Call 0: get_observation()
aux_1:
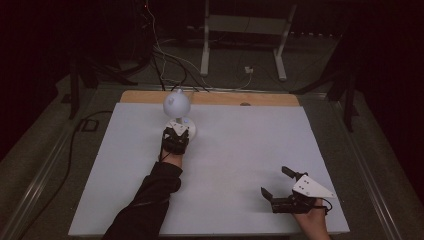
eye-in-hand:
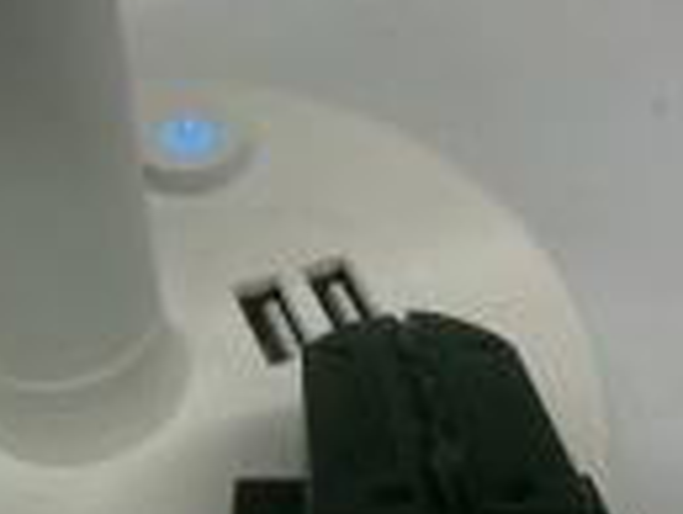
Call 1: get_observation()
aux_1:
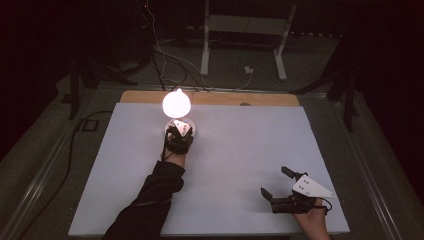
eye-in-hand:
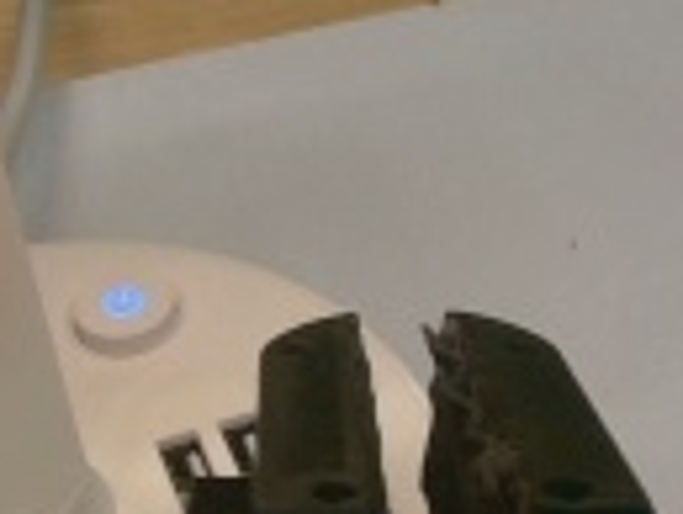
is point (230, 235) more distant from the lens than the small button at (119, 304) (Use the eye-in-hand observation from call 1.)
Yep.
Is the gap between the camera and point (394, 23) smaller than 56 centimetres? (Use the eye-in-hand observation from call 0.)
Yep.
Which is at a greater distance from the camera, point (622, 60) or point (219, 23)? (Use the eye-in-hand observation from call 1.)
Point (219, 23).
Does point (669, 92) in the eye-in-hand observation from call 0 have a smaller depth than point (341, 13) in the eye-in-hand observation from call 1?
Yep.
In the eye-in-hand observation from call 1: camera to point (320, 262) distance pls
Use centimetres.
22.5 centimetres.
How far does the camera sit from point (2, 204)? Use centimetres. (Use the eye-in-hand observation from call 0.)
9.6 centimetres.
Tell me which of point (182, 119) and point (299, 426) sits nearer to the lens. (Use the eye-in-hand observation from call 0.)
Point (299, 426).
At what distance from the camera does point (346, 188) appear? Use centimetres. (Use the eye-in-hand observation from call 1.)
24.2 centimetres.
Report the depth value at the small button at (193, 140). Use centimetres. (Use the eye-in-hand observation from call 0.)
15.1 centimetres.
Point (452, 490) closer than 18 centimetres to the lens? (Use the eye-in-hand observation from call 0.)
Yep.
